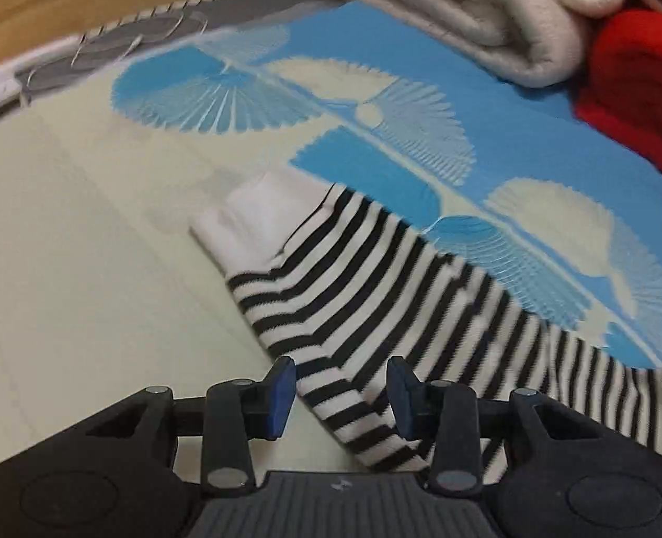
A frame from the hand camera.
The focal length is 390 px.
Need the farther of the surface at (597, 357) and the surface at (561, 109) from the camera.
the surface at (561, 109)
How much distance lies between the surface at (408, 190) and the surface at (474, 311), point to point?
approximately 12.7 cm
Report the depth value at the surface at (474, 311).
approximately 22.9 cm
